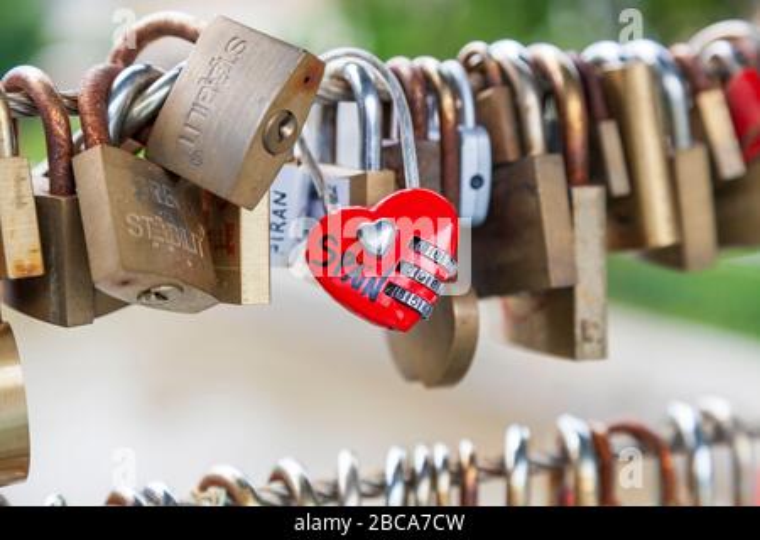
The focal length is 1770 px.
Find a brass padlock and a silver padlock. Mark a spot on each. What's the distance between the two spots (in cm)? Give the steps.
Brass padlock: at (586, 297), depth ~ 47.8 cm
Silver padlock: at (470, 149), depth ~ 46.4 cm
Offset in the image plane ~ 5.1 cm
Depth offset = 47.8 - 46.4 = 1.4 cm
Total distance = sqrt(offset in the image plane**2 + depth offset**2) = sqrt(5.1**2 + 1.4**2) = 5.3 cm
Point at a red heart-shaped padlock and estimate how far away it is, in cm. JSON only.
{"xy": [387, 257], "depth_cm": 40.7}
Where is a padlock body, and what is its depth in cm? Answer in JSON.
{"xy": [235, 112], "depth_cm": 39.1}
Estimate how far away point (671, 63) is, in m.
0.512
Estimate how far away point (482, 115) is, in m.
0.478
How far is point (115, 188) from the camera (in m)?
0.389
